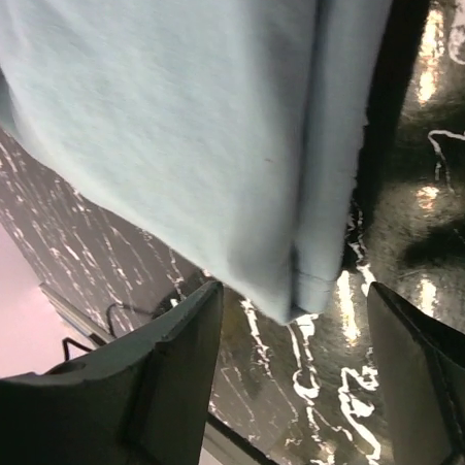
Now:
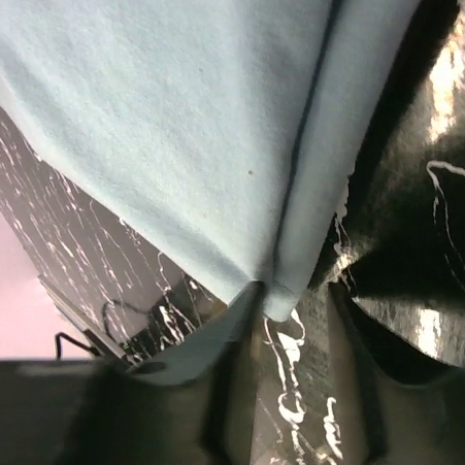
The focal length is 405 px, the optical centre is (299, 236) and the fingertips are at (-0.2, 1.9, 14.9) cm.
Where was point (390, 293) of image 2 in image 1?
[399, 257]
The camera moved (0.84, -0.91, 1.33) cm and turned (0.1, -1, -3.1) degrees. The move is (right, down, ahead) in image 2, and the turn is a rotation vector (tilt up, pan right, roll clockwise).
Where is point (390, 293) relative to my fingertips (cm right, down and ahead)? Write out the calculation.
Same point in image 1: (399, 257)
Lens distortion: small
With the camera's turn undone = (399, 257) rotated by (-0.1, 1, 3.1) degrees = (405, 263)
Disparity in y = 263 - 293 = -30 px
Pixels from centre = 263 - 236 = 27 px
Depth = (focal length * move down - pixels from centre * move ahead) / disparity = (405 * (-0.91) - 27 * 1.33) / (-30) = (-368.55 - 35.91) / (-30) = -404.46 / (-30) = 13.5 cm
Right of the camera = (x - centre x) * depth / focal length = (390 - 299) * 13.5 / 405 = 3.0 cm
Down from the camera = (y - centre y) * depth / focal length = (293 - 236) * 13.5 / 405 = 1.9 cm
From the fingertips = (right, down, depth) - fingertips = (3.0, 1.9, 13.5) - (-0.2, 1.9, 14.9) = (3.2, 0.0, -1.4) cm
Between the fingers? maybe
